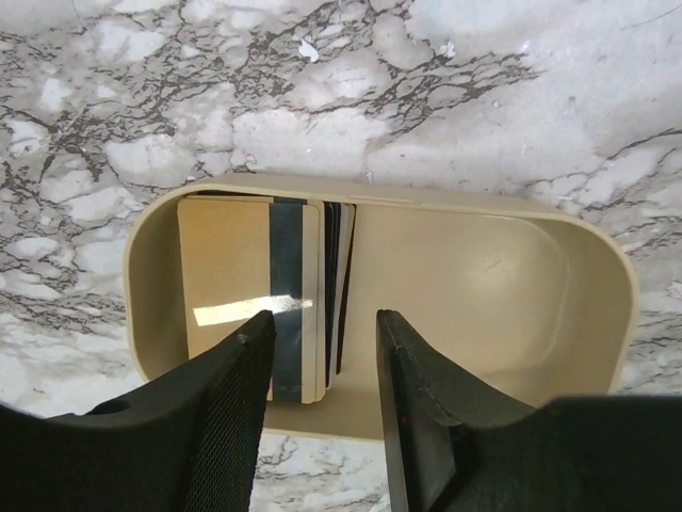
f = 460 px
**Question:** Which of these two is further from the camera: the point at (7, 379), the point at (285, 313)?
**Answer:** The point at (7, 379)

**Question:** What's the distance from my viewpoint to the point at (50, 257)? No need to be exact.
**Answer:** 9 inches

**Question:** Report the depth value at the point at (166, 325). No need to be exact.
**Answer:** 8 inches

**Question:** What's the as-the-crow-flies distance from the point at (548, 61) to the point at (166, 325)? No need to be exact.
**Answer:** 7 inches

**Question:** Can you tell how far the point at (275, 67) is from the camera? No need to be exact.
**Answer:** 7 inches

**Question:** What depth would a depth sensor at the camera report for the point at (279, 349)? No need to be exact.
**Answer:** 7 inches

